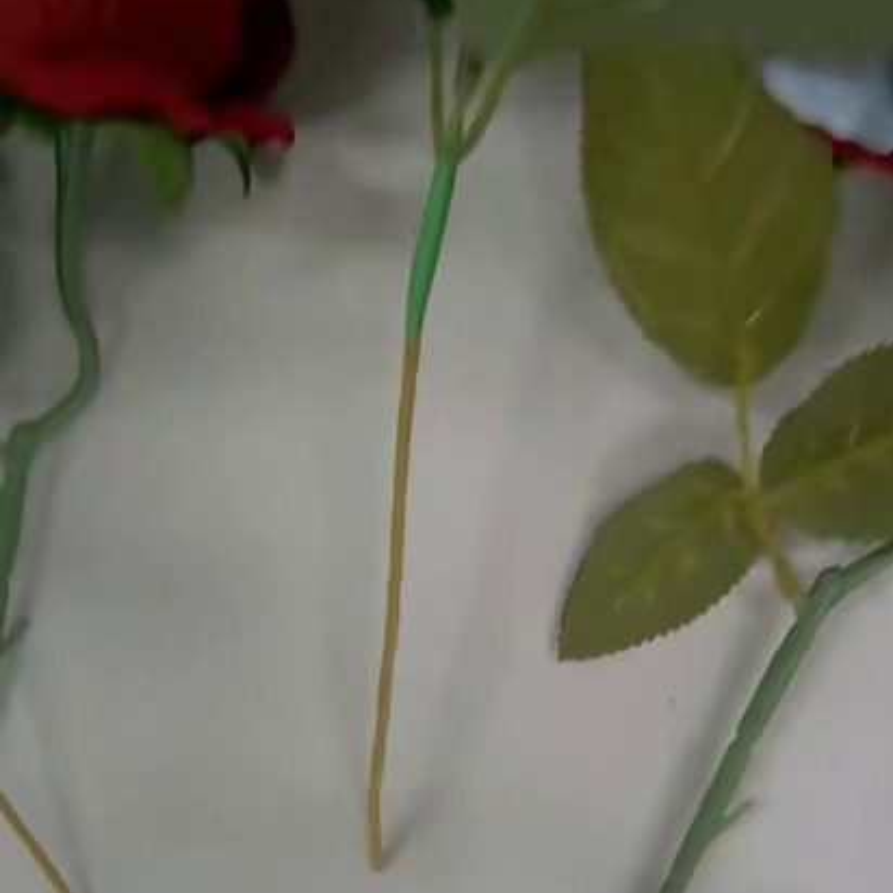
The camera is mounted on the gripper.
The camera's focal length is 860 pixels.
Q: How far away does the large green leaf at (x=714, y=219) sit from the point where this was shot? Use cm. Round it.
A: Approx. 15 centimetres.
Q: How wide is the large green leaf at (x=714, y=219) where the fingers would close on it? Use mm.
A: Approx. 43 millimetres.
